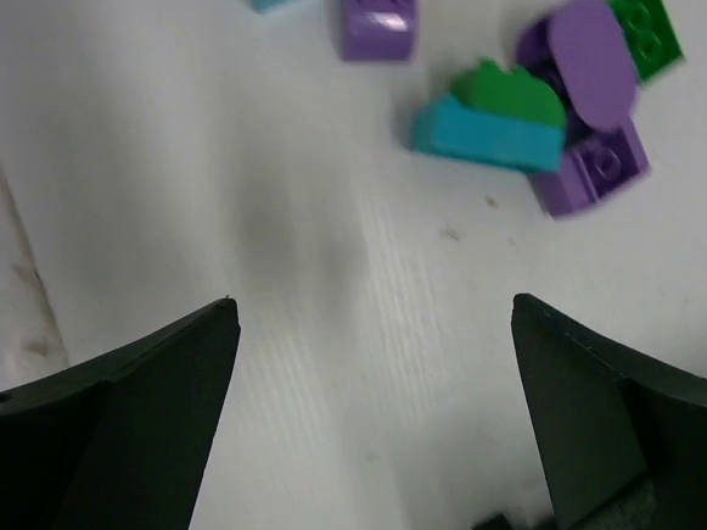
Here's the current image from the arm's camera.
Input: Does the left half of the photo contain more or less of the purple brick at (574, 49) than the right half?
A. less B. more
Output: A
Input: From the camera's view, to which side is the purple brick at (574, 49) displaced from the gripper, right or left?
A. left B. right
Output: B
